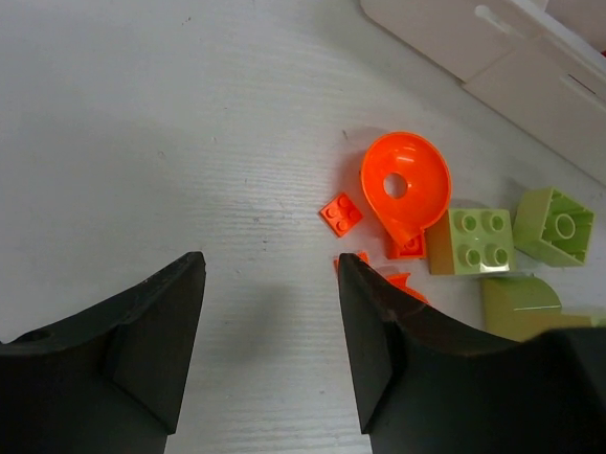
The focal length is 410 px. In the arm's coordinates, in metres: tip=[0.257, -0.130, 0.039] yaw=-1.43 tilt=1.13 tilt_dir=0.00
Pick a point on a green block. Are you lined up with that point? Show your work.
Green block: pixel (554, 226)
Spot straight below the gripper: (257, 270)
Gap right in the image: about 0.149 m
Gap up in the image: about 0.022 m
Image right, in the arm's axes = (cos(yaw), sin(yaw)) = (cos(-1.43), sin(-1.43)) = (0.140, -0.990)
Image up, in the arm's axes = (-sin(yaw), cos(yaw)) = (0.990, 0.140)
Move = gap right * image right + gap up * image up = 0.149 * (0.140, -0.990) + 0.022 * (0.990, 0.140) = (0.043, -0.144) m
New position = tip + move = (0.257, -0.130) + (0.043, -0.144) = (0.300, -0.274) m
Length of the move = sqrt(0.043^2 + (-0.144)^2) = 0.150 m
Lined up (within 0.02 m)? 0.150 >= 0.02, so no
